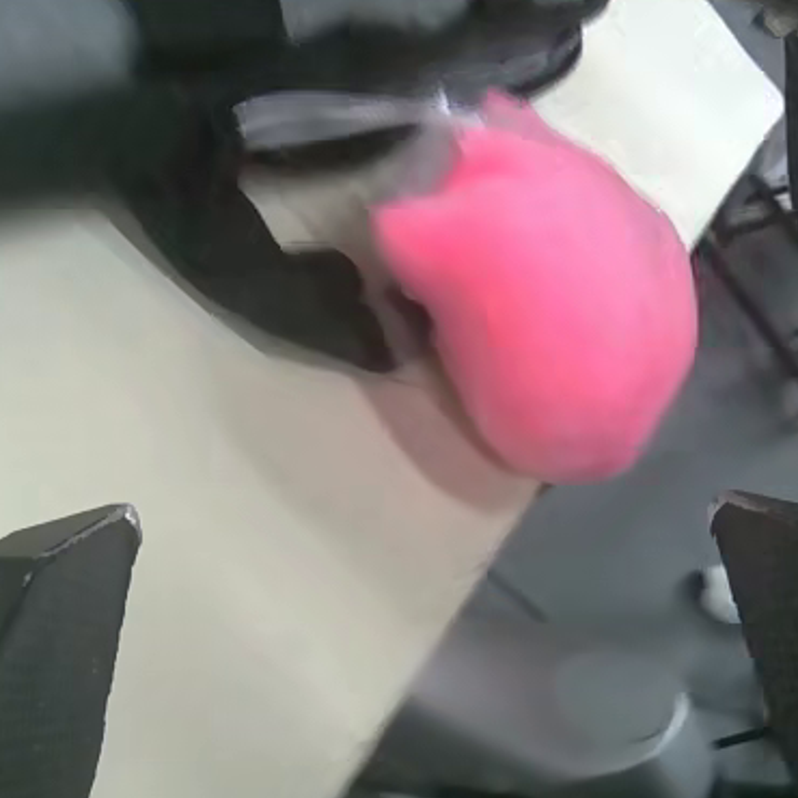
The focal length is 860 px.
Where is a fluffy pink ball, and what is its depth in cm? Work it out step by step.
Location: (546, 311)
Endpoints: (432, 183), (661, 417)
Apparent size = √((661 - 432)² + (417 - 183)²) = 327 px
True size ≈ 7.7 cm
Depth = focal length × true size / apparent size = 860 × 7.7 / 327 = 20.3 cm
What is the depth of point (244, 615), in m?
0.153
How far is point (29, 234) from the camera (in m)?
0.163
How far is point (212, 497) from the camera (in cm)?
16.0
